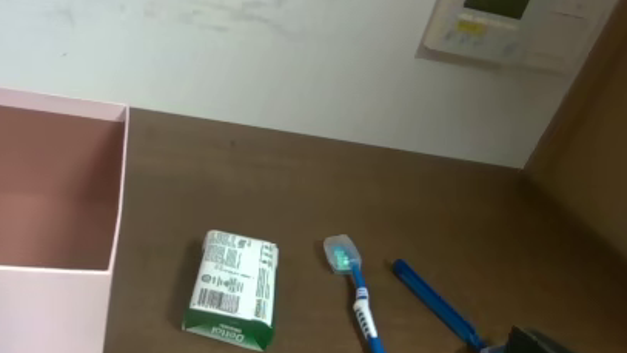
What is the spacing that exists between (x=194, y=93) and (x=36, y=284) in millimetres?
429

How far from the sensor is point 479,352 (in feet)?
1.26

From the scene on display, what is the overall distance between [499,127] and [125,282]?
570 mm

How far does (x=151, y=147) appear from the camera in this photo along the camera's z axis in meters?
0.52

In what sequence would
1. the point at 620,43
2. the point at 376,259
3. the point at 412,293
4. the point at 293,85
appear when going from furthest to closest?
the point at 620,43 > the point at 293,85 > the point at 376,259 > the point at 412,293

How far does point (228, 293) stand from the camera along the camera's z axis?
1.045ft

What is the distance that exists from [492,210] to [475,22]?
8.93 inches

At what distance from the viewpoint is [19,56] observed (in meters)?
0.53

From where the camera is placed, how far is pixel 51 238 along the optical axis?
13.65 inches

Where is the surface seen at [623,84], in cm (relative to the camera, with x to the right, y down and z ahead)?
(37.1, -11.2, 66.7)

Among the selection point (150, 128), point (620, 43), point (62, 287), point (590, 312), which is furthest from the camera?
point (620, 43)

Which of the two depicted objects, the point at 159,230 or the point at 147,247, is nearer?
the point at 147,247

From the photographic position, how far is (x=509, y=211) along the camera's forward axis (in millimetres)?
636

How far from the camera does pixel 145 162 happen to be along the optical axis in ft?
1.59

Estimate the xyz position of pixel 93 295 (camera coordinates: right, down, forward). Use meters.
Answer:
(-0.098, 0.053, 0.211)

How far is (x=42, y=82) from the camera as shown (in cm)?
54.7

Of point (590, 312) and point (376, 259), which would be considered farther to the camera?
point (590, 312)

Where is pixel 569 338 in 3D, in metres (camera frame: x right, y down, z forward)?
(0.207, 0.133, 0.443)

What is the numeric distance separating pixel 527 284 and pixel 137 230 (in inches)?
14.21

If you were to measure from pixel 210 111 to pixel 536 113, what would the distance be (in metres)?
0.45

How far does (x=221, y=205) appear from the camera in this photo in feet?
1.50

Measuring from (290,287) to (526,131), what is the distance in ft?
1.63
